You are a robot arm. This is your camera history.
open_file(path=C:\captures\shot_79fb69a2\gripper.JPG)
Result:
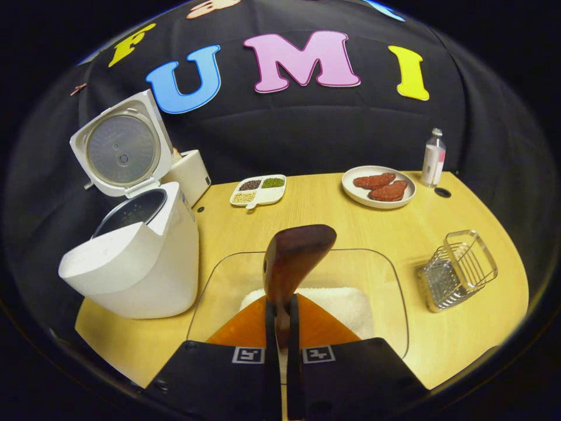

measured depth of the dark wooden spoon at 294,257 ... 0.09 m.
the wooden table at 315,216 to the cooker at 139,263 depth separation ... 0.26 m.
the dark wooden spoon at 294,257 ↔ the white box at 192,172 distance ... 0.58 m.
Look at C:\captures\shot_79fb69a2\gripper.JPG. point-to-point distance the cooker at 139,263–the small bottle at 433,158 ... 0.66 m.
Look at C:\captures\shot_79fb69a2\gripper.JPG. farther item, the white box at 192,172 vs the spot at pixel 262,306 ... The white box at 192,172.
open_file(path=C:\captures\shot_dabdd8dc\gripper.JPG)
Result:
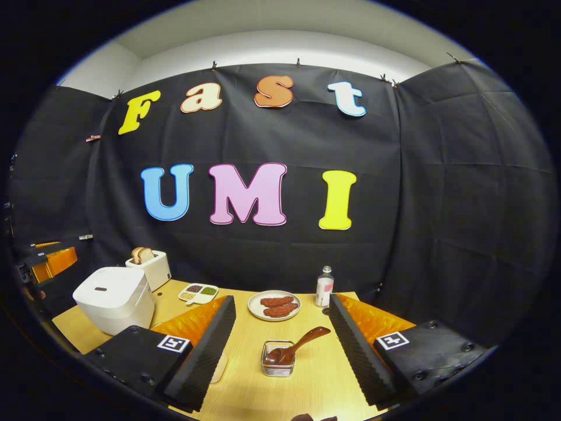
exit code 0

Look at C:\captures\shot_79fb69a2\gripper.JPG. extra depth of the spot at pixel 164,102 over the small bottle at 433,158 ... 0.13 m.
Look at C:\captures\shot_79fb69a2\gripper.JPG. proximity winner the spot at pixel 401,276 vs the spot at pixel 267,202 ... The spot at pixel 401,276.
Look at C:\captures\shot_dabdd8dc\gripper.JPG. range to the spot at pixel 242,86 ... 0.79 m.
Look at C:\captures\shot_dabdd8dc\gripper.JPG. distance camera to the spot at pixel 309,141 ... 0.82 m.
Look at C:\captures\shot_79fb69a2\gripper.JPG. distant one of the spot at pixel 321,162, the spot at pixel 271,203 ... The spot at pixel 321,162.
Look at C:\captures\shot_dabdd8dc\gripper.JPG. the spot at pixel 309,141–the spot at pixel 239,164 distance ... 0.34 m.
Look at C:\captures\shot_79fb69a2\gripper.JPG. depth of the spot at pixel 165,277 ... 0.20 m.
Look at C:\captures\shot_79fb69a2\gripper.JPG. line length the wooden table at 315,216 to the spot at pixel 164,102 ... 0.72 m.
